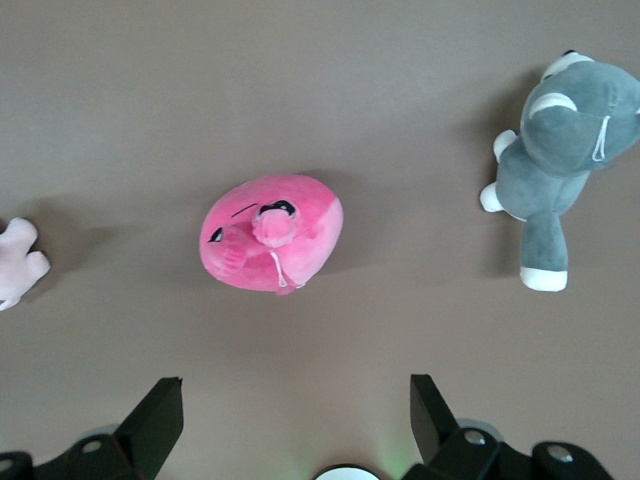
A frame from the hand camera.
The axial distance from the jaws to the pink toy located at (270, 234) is 0.23 metres.
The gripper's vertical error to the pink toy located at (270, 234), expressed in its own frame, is 0.04 metres up.
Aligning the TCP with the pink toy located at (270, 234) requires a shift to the left.
